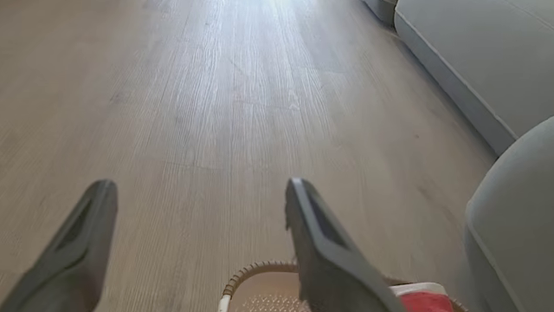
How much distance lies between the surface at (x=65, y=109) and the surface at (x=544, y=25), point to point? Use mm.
About 1120 mm
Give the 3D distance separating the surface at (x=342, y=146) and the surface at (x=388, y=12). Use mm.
About 1117 mm
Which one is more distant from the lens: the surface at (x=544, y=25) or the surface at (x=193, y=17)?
The surface at (x=193, y=17)
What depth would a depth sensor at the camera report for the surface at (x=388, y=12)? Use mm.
About 1929 mm
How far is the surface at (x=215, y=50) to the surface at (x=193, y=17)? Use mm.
About 306 mm
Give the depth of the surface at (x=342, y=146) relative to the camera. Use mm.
About 1056 mm
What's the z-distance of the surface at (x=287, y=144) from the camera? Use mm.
About 1016 mm
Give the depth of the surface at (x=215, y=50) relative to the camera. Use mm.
About 1384 mm
